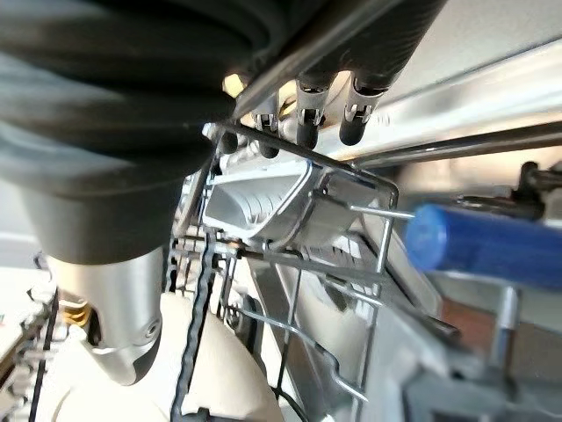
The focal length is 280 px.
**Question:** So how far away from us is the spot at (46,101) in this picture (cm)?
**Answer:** 5.0cm

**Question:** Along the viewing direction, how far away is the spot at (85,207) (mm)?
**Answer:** 69mm

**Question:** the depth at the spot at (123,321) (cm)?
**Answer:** 10.7cm

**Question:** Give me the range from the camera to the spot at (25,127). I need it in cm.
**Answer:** 5.3cm

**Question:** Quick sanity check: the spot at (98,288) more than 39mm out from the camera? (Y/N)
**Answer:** Y

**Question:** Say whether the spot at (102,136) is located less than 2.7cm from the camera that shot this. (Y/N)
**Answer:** N

